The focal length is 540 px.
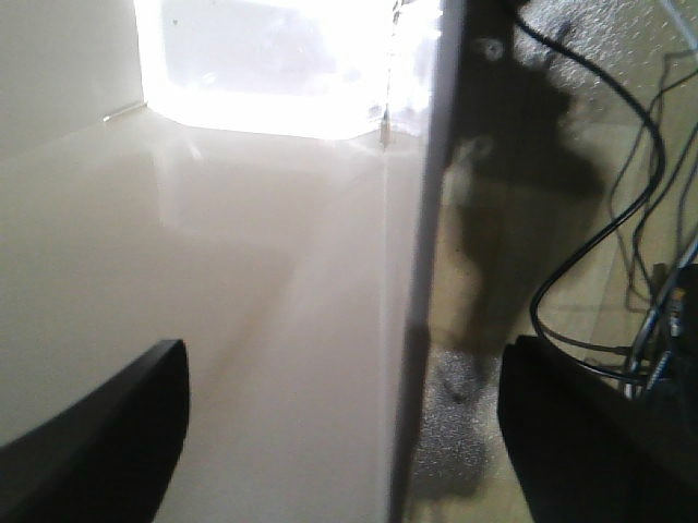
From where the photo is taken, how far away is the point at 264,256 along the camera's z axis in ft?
1.06

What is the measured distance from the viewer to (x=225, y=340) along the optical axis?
10.03 inches

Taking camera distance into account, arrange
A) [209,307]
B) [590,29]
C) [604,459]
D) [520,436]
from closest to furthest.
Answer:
1. [604,459]
2. [520,436]
3. [209,307]
4. [590,29]

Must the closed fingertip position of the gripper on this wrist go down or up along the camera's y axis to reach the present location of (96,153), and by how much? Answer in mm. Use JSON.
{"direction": "up", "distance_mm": 103}

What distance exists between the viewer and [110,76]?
0.50 m

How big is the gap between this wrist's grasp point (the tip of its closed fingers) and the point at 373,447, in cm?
8.3

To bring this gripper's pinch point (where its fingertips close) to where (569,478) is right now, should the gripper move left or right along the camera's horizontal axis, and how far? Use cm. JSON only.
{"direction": "right", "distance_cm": 3.6}

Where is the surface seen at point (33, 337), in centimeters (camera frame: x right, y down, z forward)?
(-13.7, 4.1, 23.6)

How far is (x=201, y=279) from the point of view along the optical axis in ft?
0.99

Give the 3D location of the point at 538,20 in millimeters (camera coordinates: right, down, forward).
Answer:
(191, -226, 551)

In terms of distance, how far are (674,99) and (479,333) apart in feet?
1.11

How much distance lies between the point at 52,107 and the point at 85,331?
25.9 cm

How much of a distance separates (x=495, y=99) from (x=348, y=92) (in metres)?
0.16

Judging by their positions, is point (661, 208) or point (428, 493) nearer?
point (661, 208)

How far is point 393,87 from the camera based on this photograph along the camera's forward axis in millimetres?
554

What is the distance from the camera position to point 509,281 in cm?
65.3

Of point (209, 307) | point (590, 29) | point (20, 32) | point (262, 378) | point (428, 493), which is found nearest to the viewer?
point (262, 378)

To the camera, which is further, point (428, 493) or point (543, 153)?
point (428, 493)

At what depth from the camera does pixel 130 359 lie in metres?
0.23

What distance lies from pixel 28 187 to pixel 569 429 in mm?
387

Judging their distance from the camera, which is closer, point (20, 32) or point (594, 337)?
point (20, 32)

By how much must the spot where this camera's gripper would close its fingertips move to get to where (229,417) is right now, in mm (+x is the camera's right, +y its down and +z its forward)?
(-47, 39, 93)

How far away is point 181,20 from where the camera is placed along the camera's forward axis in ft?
1.75

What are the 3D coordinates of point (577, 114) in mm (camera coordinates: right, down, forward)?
(243, -137, 578)

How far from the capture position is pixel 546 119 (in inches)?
23.13

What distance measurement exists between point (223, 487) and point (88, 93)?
1.311 feet

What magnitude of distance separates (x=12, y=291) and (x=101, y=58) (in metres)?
0.29
